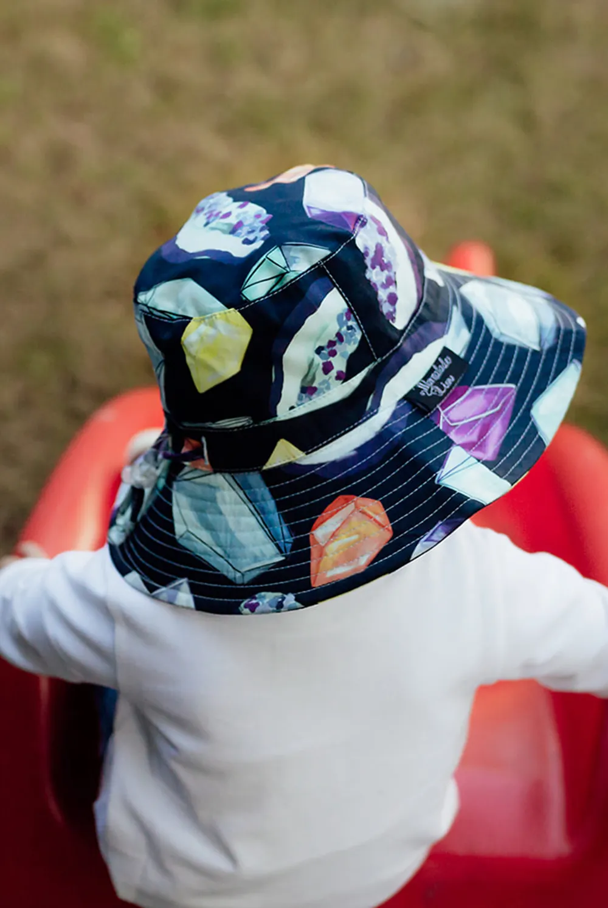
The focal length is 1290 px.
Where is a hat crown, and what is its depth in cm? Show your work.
Position in the image: (276, 300)
Endpoints: (157, 379), (394, 221)
Size in pixels = √((394 - 157)² + (379 - 221)²) = 285 px
Actual size ≈ 15.5 cm
Depth = focal length · actual size / size in pixels = 1290 · 15.5 / 285 = 70.2 cm
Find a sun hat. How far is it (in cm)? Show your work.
Position in the image: (326, 398)
Endpoints: (112, 557), (497, 278)
Size in pixels = √((497 - 112)² + (557 - 278)²) = 475 px
Actual size ≈ 26.9 cm
Depth = focal length · actual size / size in pixels = 1290 · 26.9 / 475 = 73.1 cm
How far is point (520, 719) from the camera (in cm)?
97.1
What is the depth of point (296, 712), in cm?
73.9
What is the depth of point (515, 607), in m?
0.767
